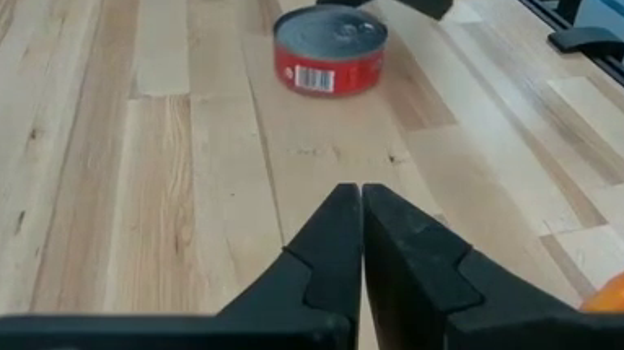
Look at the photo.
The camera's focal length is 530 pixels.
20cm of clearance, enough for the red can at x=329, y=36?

yep

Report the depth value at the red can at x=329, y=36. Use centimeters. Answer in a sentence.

The red can at x=329, y=36 sits about 37.9cm away.

